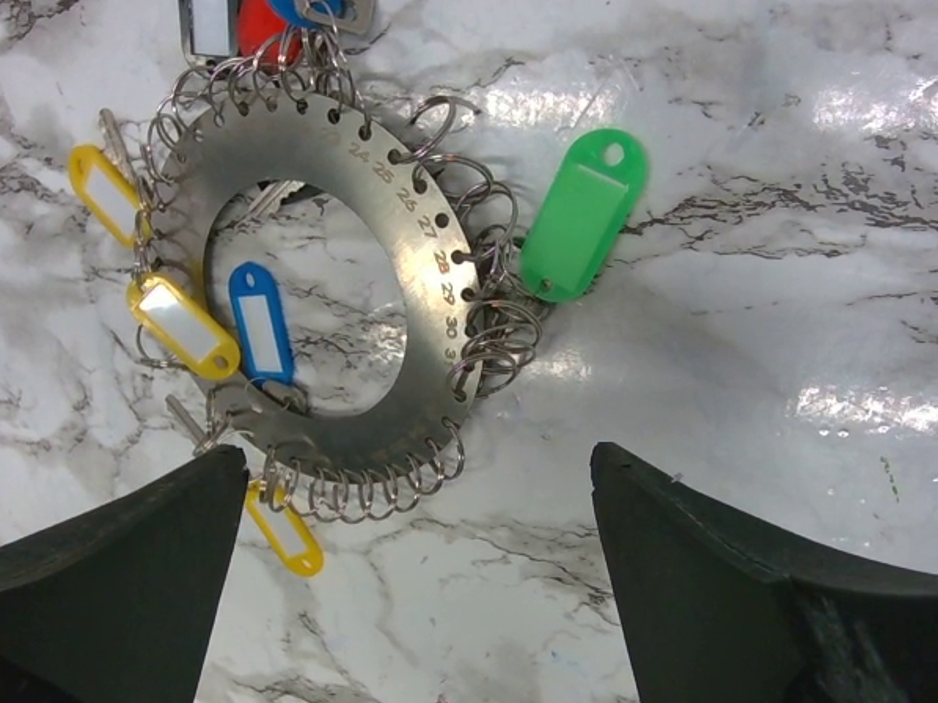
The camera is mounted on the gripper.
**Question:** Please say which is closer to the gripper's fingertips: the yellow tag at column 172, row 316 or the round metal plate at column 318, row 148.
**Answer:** The round metal plate

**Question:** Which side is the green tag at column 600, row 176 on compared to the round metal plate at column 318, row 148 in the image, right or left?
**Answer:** Right

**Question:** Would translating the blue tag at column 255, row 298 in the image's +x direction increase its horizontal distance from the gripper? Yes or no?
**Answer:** No

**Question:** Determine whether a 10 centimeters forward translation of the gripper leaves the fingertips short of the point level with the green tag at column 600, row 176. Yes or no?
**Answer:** No

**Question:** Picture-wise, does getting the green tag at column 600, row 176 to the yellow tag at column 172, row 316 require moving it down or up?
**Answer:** Down

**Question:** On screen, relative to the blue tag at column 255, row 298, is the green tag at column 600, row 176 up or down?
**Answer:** Up

